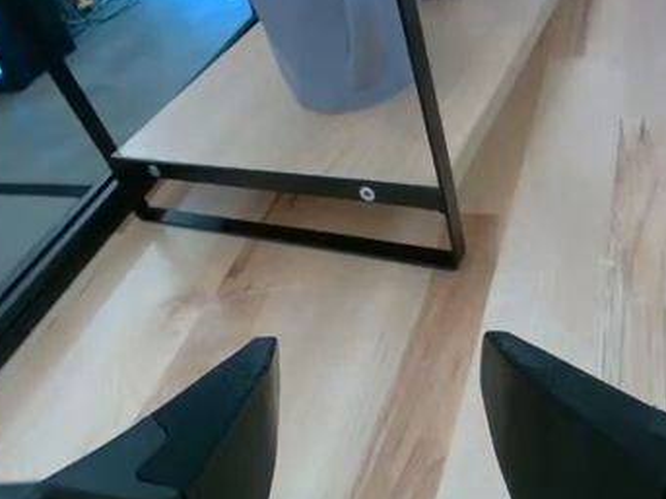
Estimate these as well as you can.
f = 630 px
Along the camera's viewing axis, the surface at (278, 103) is 33.8 cm out.
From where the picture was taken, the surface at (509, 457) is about 9.3 cm away.
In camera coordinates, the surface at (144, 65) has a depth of 283.2 cm.
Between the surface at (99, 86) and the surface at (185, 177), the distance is 271.9 cm.
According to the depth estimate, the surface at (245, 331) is 28.5 cm from the camera.
